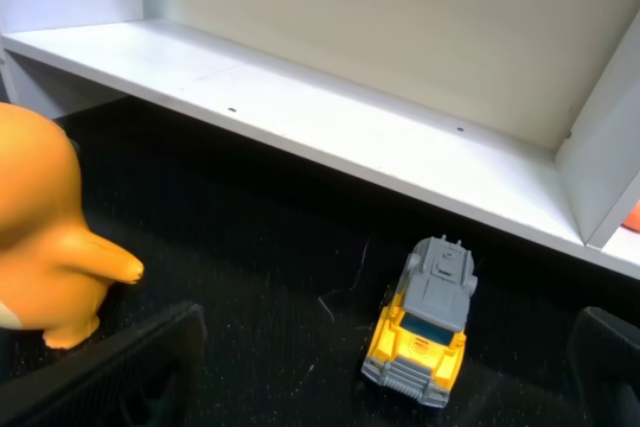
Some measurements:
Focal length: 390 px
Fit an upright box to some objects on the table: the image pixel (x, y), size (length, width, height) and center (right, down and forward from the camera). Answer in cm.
yellow gray toy truck: [416, 350]; [9.6, 5.6, 7.3]; [7.1, 7.4, 26.1] cm

